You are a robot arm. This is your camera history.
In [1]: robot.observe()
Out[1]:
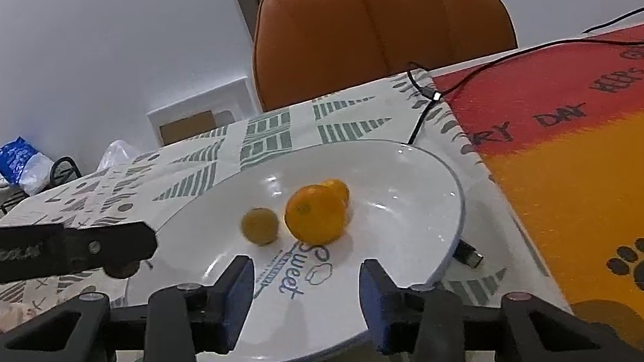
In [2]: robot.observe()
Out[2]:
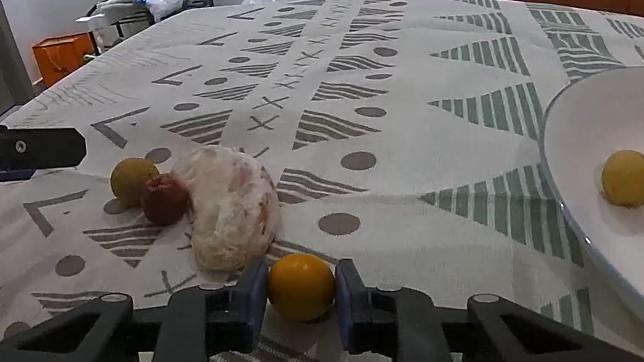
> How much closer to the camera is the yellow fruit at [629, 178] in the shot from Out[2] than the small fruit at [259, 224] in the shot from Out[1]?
5.5in
